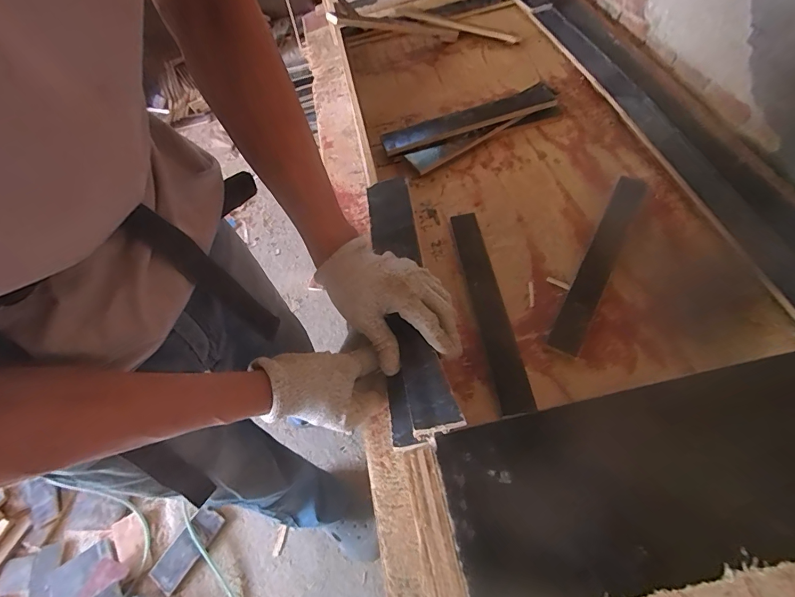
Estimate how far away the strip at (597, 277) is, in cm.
64.9
